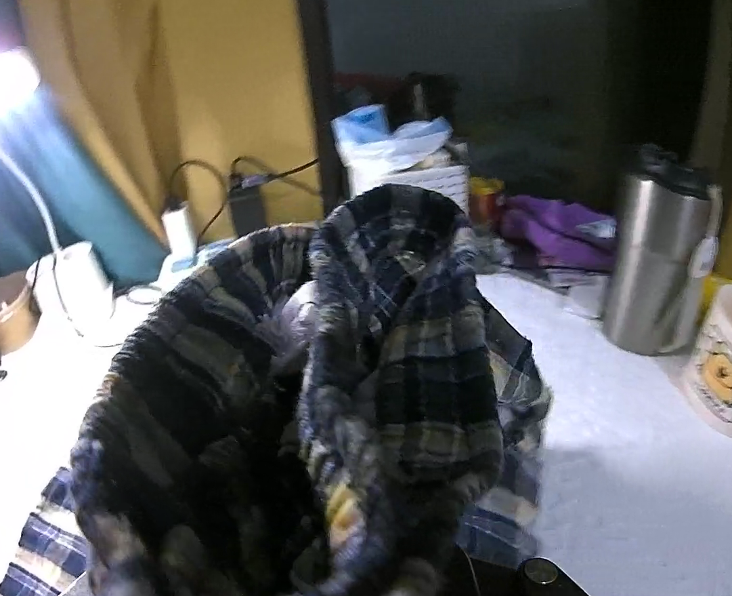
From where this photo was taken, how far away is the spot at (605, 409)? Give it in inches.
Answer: 10.6
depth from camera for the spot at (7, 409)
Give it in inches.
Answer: 11.3
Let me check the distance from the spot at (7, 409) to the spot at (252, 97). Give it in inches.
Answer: 15.8
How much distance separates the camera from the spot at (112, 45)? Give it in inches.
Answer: 11.8
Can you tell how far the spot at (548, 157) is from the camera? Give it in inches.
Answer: 19.7
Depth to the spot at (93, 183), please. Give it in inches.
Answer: 13.7
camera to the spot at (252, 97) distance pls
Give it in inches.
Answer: 15.0
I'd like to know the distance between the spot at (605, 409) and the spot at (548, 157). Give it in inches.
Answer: 14.2
